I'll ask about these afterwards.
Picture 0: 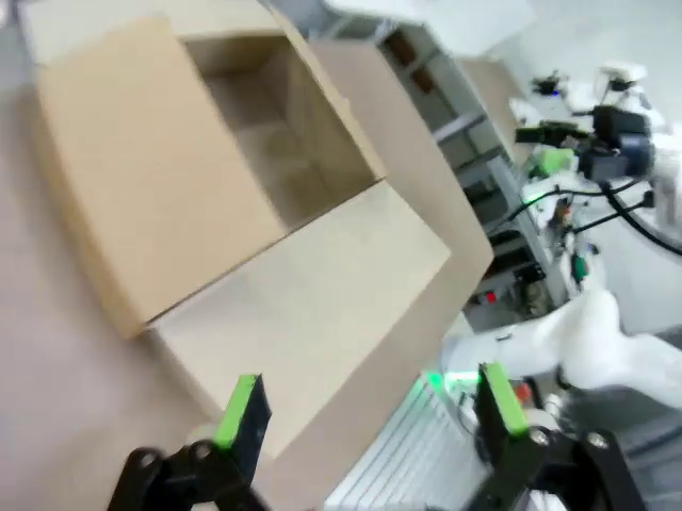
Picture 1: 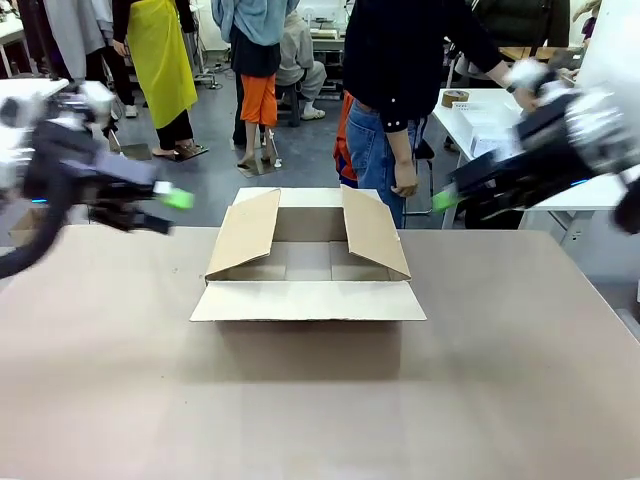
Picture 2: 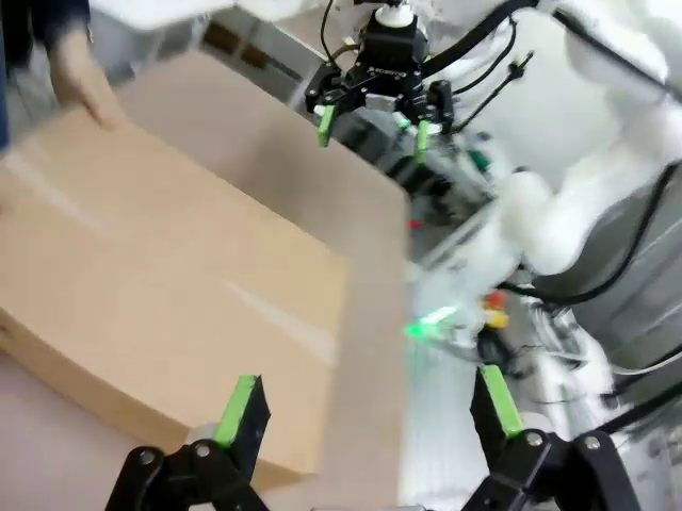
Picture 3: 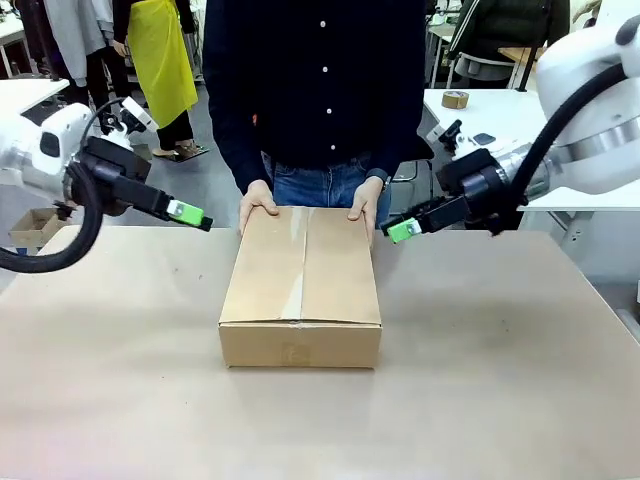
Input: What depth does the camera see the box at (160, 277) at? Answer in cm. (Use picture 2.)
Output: 27.0 cm
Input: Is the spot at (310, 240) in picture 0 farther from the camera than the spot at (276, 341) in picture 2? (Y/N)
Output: Y
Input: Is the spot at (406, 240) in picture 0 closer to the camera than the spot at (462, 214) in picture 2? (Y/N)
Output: Y
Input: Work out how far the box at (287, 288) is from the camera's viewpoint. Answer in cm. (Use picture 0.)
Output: 33.4 cm
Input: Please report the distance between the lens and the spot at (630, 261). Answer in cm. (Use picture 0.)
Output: 257.6 cm
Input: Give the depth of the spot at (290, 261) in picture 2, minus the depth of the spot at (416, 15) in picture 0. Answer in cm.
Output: -82.0 cm
